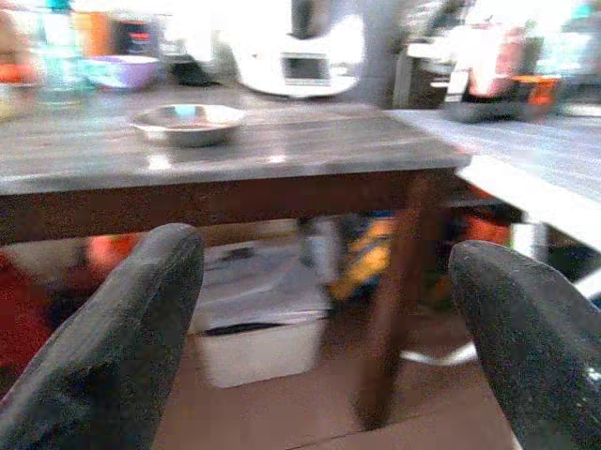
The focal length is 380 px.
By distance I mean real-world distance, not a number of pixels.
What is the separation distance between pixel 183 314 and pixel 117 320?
0.079 ft

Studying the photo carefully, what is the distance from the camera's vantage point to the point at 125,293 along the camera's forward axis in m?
0.067

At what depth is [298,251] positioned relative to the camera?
108.2cm

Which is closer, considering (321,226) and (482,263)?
(482,263)

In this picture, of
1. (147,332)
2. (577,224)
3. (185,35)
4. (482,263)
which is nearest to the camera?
(147,332)

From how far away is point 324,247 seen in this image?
1.094m

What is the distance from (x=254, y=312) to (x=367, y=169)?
51.3 centimetres

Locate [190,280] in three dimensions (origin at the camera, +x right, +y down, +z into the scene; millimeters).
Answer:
(-27, 13, 89)

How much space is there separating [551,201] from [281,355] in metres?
0.734

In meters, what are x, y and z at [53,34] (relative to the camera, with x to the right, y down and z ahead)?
(-0.414, -0.313, 0.620)

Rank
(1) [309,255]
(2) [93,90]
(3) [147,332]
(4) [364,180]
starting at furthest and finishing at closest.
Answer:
(1) [309,255] → (2) [93,90] → (4) [364,180] → (3) [147,332]

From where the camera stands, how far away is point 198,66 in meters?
0.923

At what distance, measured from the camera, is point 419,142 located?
0.597 m

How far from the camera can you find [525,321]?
7.1 centimetres

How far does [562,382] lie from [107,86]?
936 mm

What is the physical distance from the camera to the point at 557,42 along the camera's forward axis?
0.867 metres

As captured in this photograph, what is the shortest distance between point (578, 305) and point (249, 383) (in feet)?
3.433

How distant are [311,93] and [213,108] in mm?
299

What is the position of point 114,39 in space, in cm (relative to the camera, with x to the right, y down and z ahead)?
(-45.3, -43.6, 89.1)

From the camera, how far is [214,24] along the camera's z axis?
947mm

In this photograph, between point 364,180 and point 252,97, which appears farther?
point 252,97

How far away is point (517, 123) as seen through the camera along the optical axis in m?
0.794

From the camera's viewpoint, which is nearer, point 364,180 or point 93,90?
point 364,180
